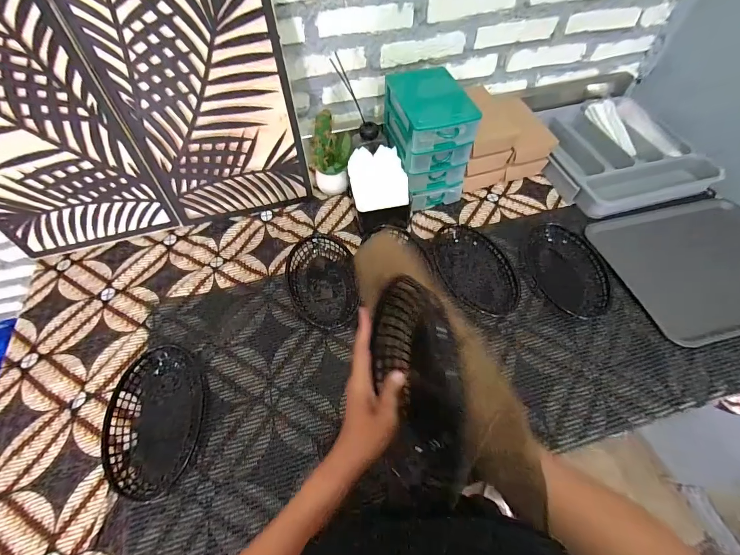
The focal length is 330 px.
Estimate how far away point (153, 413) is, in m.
0.475
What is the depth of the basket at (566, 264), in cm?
62.8
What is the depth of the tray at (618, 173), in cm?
78.1
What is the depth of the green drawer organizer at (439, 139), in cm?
71.0
